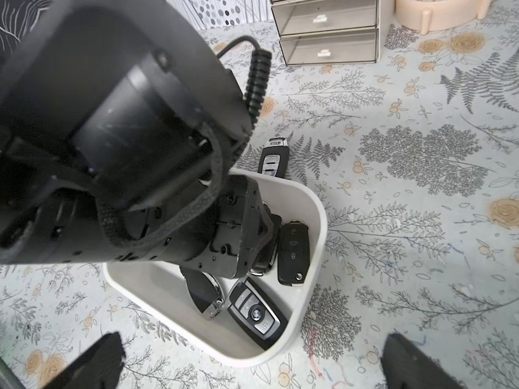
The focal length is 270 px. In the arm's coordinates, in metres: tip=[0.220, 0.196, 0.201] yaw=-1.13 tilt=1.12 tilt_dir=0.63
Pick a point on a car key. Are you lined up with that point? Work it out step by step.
Car key: pixel (254, 310)
Where the gripper would land, going straight down: (329, 382)
Offset right in the image ≈ -0.062 m
Offset up in the image ≈ 0.056 m
Image right, in the arm's axes = (cos(yaw), sin(yaw)) = (cos(-1.13), sin(-1.13)) = (0.427, -0.904)
Image up, in the arm's axes = (-sin(yaw), cos(yaw)) = (0.904, 0.427)
Move = offset right × image right + offset up × image up = -0.062 × (0.427, -0.904) + 0.056 × (0.904, 0.427) = (0.024, 0.080) m
Goal = tip + move = (0.220, 0.196) + (0.024, 0.080) = (0.244, 0.276) m
Length of the move = √(0.024² + 0.080²) = 0.084 m
Lined up (within 0.02 m)? 0.084 ≥ 0.02, so no
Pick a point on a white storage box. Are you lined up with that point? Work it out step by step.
White storage box: pixel (299, 203)
Where the gripper would land, going straight down: (329, 382)
Offset right in the image ≈ -0.002 m
Offset up in the image ≈ 0.150 m
Image right, in the arm's axes = (cos(yaw), sin(yaw)) = (cos(-1.13), sin(-1.13)) = (0.427, -0.904)
Image up, in the arm's axes = (-sin(yaw), cos(yaw)) = (0.904, 0.427)
Move = offset right × image right + offset up × image up = -0.002 × (0.427, -0.904) + 0.150 × (0.904, 0.427) = (0.135, 0.066) m
Goal = tip + move = (0.220, 0.196) + (0.135, 0.066) = (0.355, 0.262) m
Length of the move = √(0.135² + 0.066²) = 0.150 m
Lined up (within 0.02 m)? 0.150 ≥ 0.02, so no
